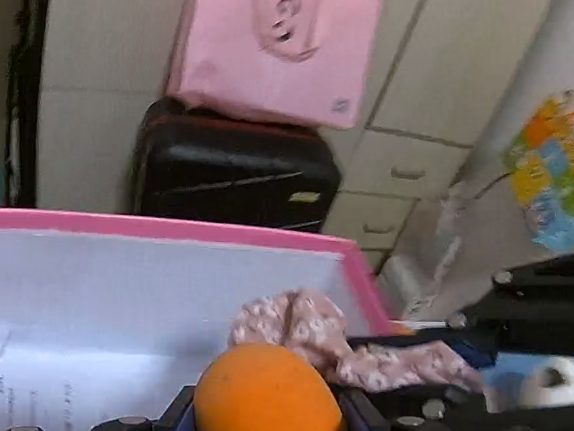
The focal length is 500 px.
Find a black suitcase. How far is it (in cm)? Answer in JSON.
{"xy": [203, 165], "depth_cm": 76.4}
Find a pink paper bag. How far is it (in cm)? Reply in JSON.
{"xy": [274, 42], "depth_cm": 73.8}
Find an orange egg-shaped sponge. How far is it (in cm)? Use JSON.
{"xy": [266, 414], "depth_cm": 11.9}
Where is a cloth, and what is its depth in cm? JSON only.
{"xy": [303, 320], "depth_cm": 16.5}
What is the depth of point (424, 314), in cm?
137.8
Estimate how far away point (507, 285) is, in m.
0.17
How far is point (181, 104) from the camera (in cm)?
82.2
